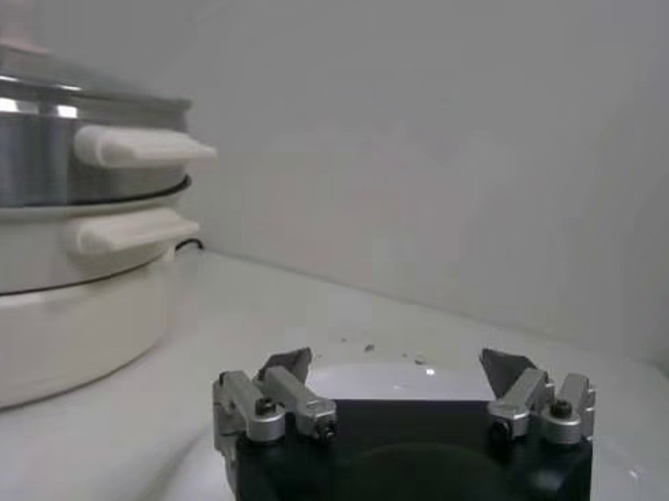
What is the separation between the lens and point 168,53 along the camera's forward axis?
0.672m

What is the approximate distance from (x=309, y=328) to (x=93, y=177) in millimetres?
270

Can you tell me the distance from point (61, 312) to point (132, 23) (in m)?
0.521

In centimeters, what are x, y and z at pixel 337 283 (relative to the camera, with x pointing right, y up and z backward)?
(0.5, -4.8, -64.8)

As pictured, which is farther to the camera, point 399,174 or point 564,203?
point 399,174

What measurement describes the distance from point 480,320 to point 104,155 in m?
0.472

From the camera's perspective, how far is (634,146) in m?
0.481

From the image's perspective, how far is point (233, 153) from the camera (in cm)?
66.6

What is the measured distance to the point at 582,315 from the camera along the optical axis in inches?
21.27

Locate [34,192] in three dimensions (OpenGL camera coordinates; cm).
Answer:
(-18.1, 3.5, -29.1)

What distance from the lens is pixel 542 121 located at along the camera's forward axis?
1.678 ft

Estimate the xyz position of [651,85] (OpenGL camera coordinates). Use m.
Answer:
(0.348, 0.182, -0.463)

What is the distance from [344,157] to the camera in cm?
60.8

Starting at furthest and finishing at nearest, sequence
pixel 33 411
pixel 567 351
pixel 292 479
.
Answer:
pixel 567 351, pixel 33 411, pixel 292 479

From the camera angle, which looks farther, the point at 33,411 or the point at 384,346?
the point at 384,346

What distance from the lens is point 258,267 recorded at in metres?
0.667

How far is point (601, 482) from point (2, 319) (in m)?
0.416

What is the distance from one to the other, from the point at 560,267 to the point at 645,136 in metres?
0.175

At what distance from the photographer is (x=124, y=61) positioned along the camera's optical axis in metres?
0.700

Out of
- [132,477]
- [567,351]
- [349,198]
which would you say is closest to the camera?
[132,477]

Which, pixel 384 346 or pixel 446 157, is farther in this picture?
pixel 446 157

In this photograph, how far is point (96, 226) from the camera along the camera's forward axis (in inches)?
12.20

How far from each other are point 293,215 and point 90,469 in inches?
16.42
